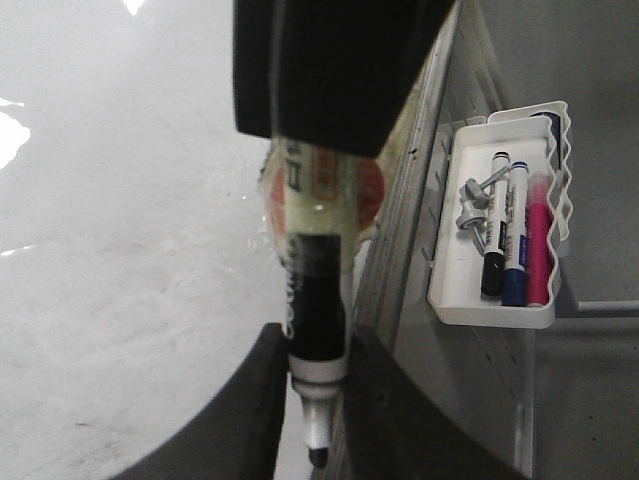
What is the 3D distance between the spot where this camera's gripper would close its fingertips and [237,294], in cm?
8.9

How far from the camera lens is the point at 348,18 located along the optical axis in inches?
3.14

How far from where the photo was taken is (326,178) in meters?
0.096

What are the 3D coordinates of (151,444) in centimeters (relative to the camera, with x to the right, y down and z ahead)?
(-5.5, 7.3, 16.3)

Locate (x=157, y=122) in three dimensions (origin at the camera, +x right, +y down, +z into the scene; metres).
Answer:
(-0.074, -0.044, 0.225)

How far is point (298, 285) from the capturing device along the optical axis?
10.2cm

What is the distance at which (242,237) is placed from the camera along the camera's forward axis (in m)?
0.212

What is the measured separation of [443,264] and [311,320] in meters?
0.324

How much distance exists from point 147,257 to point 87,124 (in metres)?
0.067

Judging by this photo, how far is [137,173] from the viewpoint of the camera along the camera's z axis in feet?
0.687

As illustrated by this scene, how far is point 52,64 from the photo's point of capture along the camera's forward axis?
221mm

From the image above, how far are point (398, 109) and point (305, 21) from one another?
0.073 feet

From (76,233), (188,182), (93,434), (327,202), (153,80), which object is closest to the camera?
(327,202)

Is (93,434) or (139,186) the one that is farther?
(139,186)

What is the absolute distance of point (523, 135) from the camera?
46.6 cm

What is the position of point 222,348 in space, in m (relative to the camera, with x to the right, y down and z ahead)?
(-0.037, 0.048, 0.186)

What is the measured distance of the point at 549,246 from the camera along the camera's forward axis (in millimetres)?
365

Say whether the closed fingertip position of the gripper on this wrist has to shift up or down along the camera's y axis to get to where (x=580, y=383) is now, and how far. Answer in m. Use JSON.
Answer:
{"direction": "down", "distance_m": 0.278}

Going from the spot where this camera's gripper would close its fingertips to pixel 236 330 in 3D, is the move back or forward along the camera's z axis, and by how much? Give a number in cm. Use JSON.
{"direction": "forward", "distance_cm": 7.5}

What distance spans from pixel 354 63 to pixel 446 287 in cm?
33.7

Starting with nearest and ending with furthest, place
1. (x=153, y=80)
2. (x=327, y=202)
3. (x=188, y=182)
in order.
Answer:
(x=327, y=202) → (x=188, y=182) → (x=153, y=80)

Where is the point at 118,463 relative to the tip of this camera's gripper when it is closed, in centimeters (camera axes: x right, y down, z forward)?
(-6.3, 4.4, 4.1)

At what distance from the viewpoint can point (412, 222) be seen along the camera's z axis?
0.244m

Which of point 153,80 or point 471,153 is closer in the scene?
point 153,80

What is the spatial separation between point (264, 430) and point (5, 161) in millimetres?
173

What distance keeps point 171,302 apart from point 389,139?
12.3 centimetres

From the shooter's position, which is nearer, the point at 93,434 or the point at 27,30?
the point at 93,434
